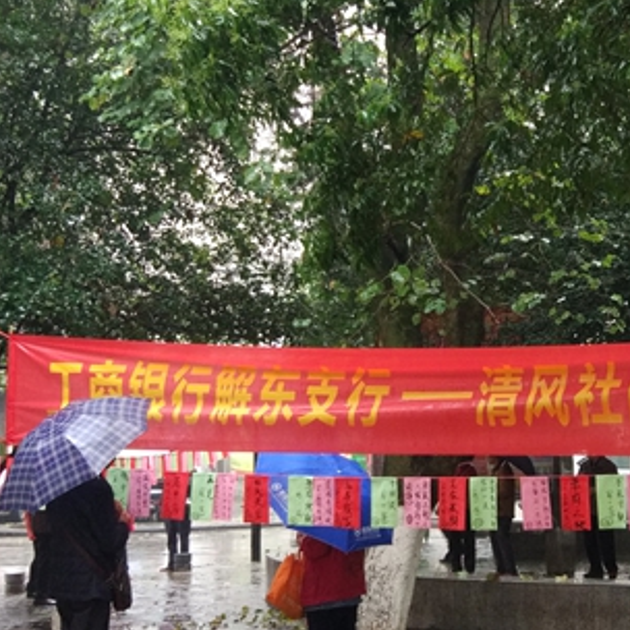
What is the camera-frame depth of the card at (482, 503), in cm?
510.0
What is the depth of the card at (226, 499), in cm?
543.5
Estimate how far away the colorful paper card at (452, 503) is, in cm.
506.2
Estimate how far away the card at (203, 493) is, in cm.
547.3
